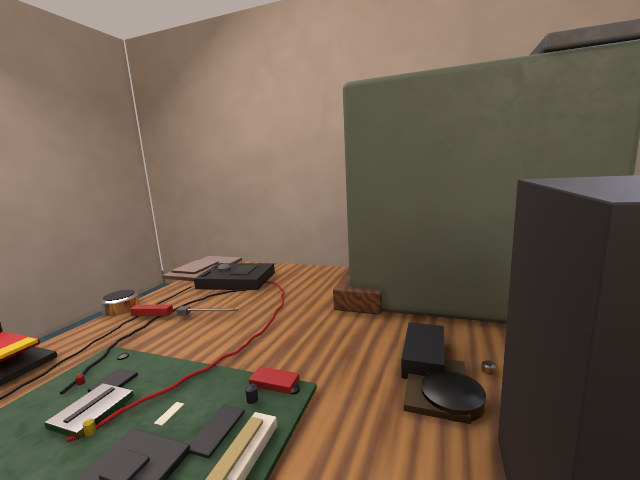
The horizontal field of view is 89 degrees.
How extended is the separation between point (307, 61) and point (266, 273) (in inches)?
83.15

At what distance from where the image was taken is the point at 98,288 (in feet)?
10.251

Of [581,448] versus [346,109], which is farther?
[346,109]

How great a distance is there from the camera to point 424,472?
509 millimetres

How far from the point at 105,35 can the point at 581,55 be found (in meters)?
3.882

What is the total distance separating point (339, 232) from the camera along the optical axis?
9.781ft

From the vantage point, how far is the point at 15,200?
2496 mm

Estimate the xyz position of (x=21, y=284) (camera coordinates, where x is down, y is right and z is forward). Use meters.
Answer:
(0.347, -2.327, 2.545)

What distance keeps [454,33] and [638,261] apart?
2.713 m

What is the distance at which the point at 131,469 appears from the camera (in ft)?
1.643

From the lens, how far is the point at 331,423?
61.6 cm

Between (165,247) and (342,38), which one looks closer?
(342,38)

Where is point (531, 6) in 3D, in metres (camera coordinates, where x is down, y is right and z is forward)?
(-1.549, 1.403, 2.167)

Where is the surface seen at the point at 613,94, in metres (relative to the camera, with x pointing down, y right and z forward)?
(-0.332, 0.669, 0.745)

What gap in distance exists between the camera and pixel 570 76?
30.06 inches

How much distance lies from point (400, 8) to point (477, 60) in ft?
2.264

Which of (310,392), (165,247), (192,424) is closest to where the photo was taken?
(192,424)

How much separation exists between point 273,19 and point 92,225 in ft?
8.089

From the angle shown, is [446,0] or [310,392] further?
[446,0]

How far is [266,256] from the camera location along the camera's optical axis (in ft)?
10.842

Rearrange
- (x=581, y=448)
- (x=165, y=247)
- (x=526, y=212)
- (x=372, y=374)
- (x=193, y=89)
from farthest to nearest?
(x=165, y=247) → (x=193, y=89) → (x=372, y=374) → (x=526, y=212) → (x=581, y=448)

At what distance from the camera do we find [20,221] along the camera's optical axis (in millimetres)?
2529

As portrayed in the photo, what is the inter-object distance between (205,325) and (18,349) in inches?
17.71
